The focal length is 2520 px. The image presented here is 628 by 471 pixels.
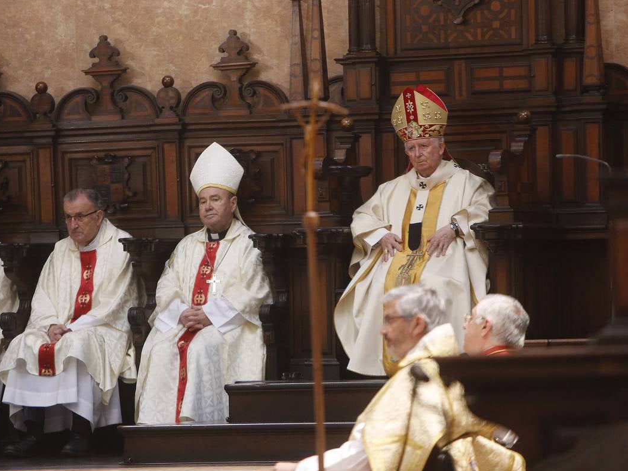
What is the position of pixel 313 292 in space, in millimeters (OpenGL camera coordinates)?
(-1, -183, -8056)

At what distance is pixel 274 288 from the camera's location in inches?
604

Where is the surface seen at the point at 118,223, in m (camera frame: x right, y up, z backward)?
(-1.34, 0.08, -17.20)

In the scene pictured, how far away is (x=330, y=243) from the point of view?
14.8 m

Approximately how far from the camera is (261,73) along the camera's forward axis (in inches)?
684

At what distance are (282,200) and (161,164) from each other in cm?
92

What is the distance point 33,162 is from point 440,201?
12.2 ft

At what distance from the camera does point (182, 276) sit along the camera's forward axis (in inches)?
616

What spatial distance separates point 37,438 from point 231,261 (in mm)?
1661

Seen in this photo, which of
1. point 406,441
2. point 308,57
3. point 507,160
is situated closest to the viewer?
point 406,441

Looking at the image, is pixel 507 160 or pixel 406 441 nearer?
pixel 406 441

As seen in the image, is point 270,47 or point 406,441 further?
point 270,47

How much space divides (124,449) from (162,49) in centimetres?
517

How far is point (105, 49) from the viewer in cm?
1746

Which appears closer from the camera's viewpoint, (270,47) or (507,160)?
(507,160)

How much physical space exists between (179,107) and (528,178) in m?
3.11

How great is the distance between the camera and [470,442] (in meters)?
9.11

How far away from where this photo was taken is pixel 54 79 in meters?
18.0

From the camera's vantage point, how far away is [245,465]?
12.6 meters

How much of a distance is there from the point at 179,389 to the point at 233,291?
779 mm

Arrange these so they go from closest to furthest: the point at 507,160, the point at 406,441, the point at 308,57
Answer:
the point at 406,441 → the point at 507,160 → the point at 308,57

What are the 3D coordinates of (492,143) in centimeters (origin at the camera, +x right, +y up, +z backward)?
(114, 58, -1600)

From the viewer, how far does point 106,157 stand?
17170mm
